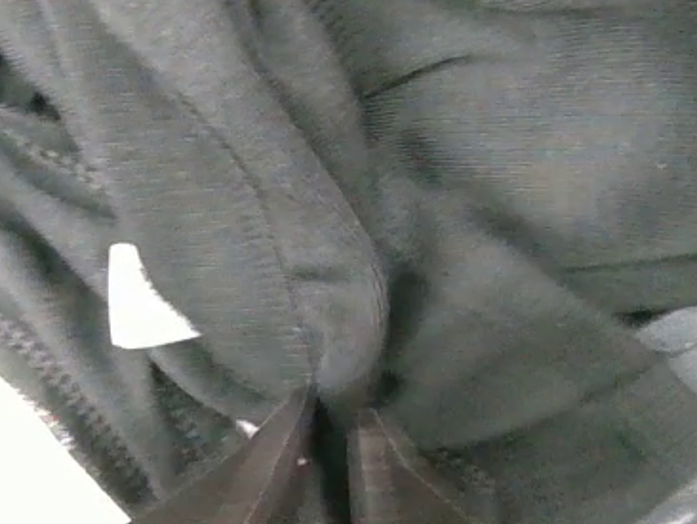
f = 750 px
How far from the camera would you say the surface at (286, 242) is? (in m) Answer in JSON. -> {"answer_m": 0.131}
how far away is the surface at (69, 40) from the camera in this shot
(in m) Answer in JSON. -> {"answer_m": 0.130}
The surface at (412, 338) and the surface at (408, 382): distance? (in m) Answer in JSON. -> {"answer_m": 0.010}
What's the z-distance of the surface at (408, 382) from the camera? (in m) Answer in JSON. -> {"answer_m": 0.145}
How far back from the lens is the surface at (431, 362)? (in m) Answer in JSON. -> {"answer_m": 0.143}
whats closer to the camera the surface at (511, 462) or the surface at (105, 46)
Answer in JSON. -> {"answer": "surface at (105, 46)"}
